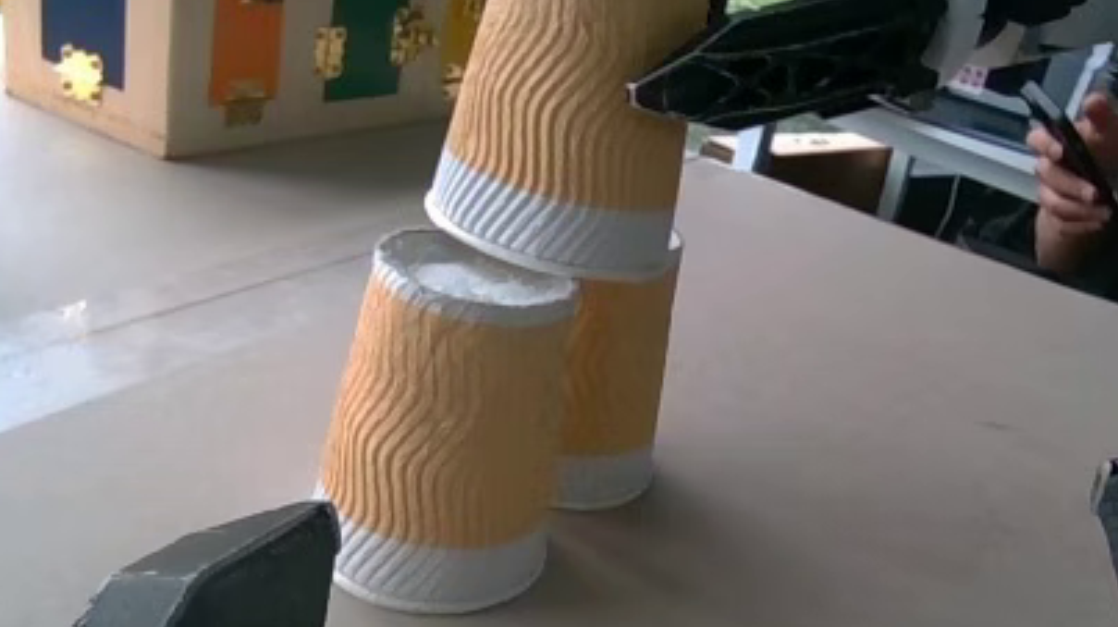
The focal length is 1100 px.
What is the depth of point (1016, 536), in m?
0.41
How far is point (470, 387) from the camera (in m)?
0.28
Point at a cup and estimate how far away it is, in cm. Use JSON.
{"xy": [559, 176], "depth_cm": 29.8}
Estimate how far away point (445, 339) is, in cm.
27.3
